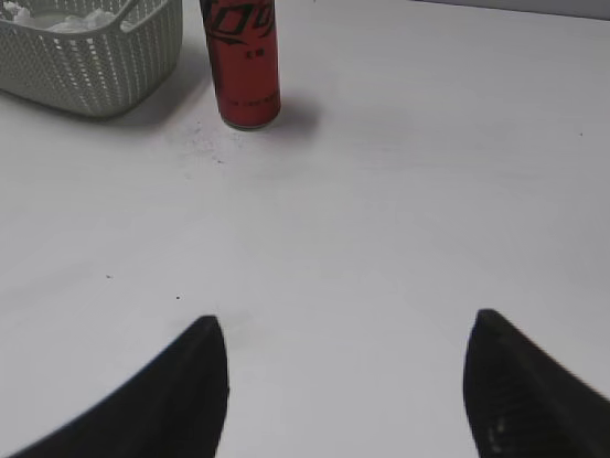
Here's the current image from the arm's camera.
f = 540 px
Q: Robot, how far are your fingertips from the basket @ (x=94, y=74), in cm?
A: 37.9 centimeters
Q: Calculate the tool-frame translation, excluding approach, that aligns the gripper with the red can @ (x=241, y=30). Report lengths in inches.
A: 2.8 inches left; 2.0 inches up
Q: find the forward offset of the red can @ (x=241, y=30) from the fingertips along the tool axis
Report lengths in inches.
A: 12.6 inches
